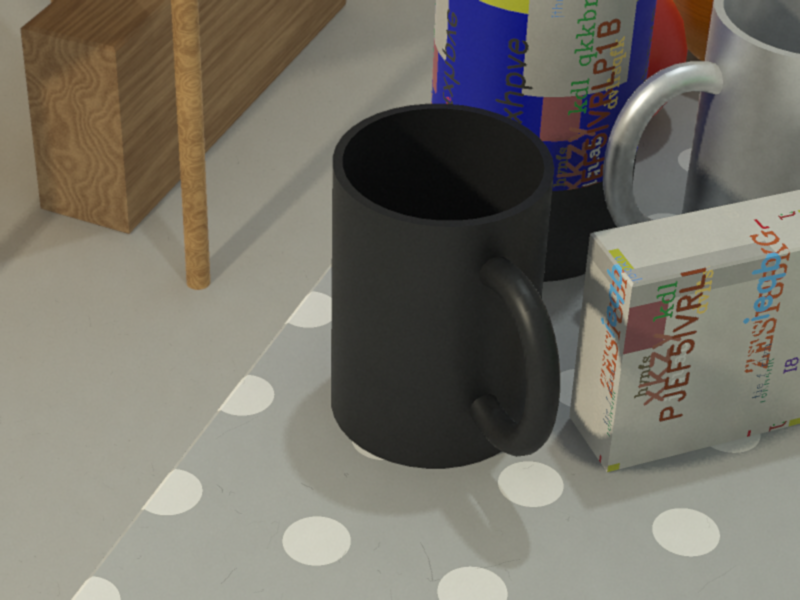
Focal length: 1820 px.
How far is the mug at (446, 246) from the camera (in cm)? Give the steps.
True size ≈ 11.5 cm
Endpoints: (446, 104), (446, 468)
Size in the image = 468 - 104 = 364 px
Distance = focal length × true size / size in the image = 1820 × 11.5 / 364 = 57.5 cm
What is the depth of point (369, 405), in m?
0.574
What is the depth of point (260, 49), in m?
2.399
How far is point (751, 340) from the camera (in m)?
0.569
